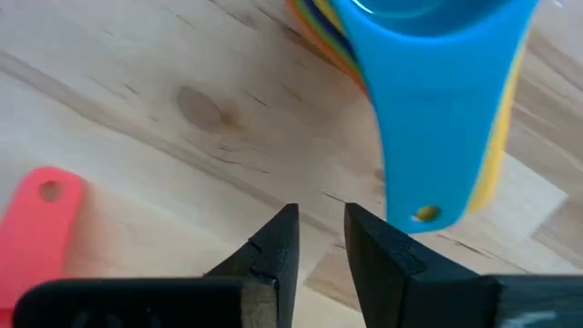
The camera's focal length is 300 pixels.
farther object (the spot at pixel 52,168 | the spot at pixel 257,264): spot at pixel 52,168
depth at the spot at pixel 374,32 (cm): 8
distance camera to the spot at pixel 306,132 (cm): 16
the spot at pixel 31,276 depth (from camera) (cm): 15
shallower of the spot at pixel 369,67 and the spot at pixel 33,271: spot at pixel 369,67
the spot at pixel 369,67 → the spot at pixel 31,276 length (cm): 19
